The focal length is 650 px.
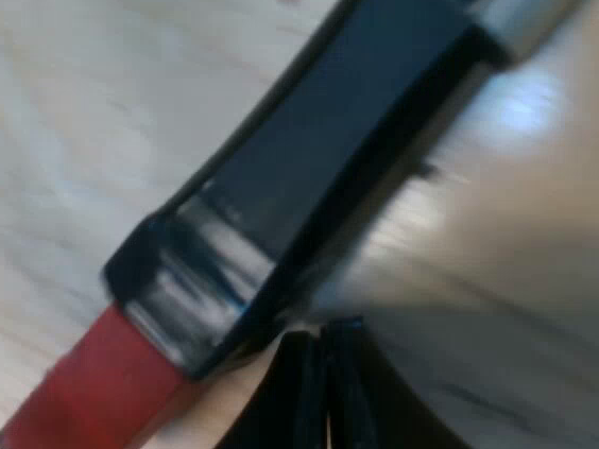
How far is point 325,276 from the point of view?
12.0 cm

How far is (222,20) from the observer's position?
11.8 cm

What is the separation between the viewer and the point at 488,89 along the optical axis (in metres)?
0.10

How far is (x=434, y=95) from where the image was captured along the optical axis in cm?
9.0

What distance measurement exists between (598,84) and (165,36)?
76 mm

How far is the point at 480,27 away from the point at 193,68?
58 mm

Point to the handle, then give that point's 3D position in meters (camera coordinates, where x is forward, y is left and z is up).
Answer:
[321, 140], at (0.094, -0.003, 0.012)

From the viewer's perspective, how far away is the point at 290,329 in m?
0.13

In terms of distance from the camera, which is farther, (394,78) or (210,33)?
(210,33)

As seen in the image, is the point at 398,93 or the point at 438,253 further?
the point at 438,253

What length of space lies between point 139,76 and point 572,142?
8.0 centimetres

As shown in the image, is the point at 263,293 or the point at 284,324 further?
the point at 284,324

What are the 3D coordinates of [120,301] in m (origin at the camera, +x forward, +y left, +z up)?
(0.110, 0.030, -0.013)

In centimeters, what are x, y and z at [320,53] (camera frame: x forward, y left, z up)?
(9.3, -0.3, 2.5)

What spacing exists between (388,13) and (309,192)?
27 millimetres

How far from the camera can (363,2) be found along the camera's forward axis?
0.292 feet

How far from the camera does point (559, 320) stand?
105 mm

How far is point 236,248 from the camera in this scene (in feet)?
0.33
